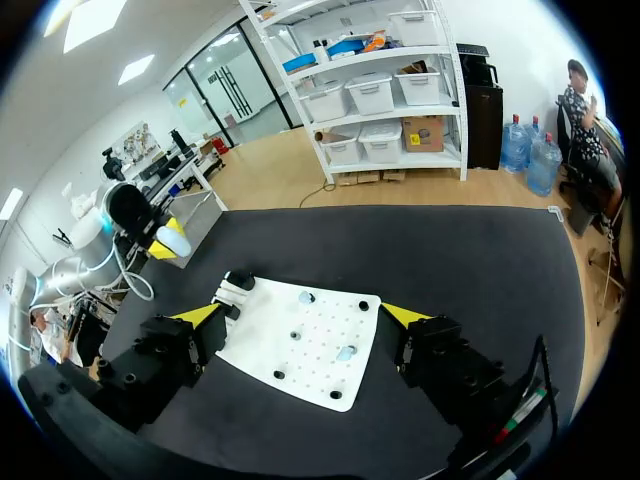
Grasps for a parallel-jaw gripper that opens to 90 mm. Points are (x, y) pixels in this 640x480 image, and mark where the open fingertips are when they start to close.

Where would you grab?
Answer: [[299, 313], [316, 285]]

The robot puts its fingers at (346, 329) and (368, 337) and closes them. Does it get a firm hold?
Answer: No

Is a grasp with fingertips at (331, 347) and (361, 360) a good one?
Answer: Yes

